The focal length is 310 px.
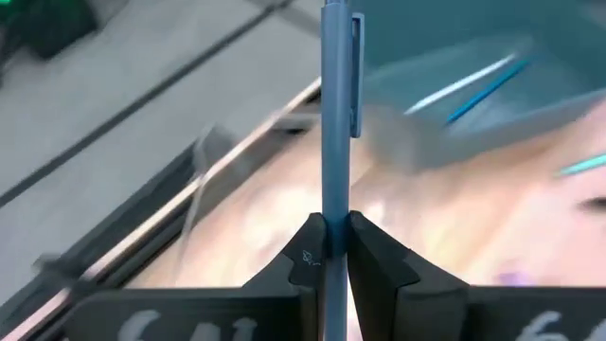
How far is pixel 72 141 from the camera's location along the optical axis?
1638 mm

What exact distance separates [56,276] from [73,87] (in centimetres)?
207.8

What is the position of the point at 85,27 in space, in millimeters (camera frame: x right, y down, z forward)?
(-1533, -1011, 2107)

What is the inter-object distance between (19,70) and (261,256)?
104.95 inches

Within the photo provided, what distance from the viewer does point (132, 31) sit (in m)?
2.072

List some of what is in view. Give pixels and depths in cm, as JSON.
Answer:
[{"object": "blue-grey pen", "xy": [330, 113], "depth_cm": 9.3}]

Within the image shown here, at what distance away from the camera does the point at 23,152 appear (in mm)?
1645

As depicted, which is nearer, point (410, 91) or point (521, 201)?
point (521, 201)

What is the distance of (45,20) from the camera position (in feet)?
6.383

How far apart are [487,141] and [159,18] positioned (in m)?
2.404

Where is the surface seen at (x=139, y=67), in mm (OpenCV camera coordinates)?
(-1019, -647, 1862)

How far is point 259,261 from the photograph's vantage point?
29.8cm

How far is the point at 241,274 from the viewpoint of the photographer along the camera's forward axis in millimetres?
295

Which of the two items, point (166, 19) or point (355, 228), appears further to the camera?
point (166, 19)

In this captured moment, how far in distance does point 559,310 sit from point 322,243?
5.2 centimetres

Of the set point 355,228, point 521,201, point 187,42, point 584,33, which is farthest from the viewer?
point 187,42

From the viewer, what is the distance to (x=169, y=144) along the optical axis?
5.010ft

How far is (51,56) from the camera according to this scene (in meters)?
2.065
